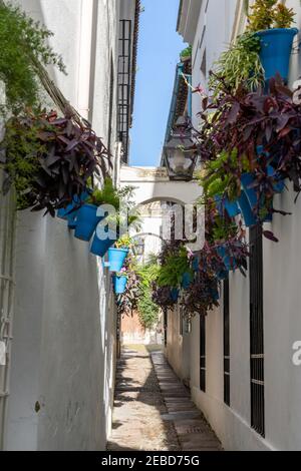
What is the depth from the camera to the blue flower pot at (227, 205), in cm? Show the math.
Opposite edges: (216, 204), (240, 211)
Real size across the line of sight ≈ 23.4 cm
Size in the image = sqrt((240 - 216)^2 + (211 - 204)^2) = 25 px
Focal length ≈ 640 px
Depth = focal length * real size / size in the image = 640 * 23.4 / 25 = 599.0 cm
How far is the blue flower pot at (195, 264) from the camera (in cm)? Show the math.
Opposite edges: (195, 255), (194, 271)
Real size across the line of sight ≈ 22.7 cm
Size in the image = sqrt((195 - 194)^2 + (271 - 255)^2) = 16 px
Depth = focal length * real size / size in the image = 640 * 22.7 / 16 = 908.0 cm
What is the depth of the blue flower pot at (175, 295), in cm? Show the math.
Opposite edges: (175, 287), (174, 303)
Real size across the line of sight ≈ 32.7 cm
Size in the image = sqrt((175 - 174)^2 + (303 - 287)^2) = 16 px
Depth = focal length * real size / size in the image = 640 * 32.7 / 16 = 1308.0 cm
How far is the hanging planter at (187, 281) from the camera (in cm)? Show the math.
Opposite edges: (188, 272), (184, 289)
Real size across the line of sight ≈ 29.3 cm
Size in the image = sqrt((188 - 184)^2 + (289 - 272)^2) = 17 px
Depth = focal length * real size / size in the image = 640 * 29.3 / 17 = 1103.1 cm
